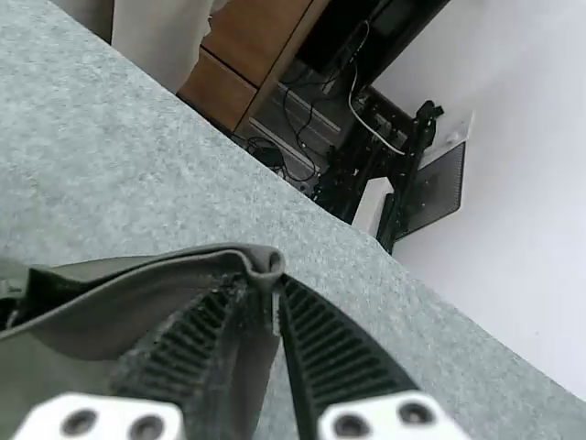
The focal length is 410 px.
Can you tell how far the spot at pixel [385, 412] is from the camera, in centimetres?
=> 7.6 cm
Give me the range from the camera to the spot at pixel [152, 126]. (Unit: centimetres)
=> 37.0 cm
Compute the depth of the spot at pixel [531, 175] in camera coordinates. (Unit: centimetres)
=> 79.7 cm
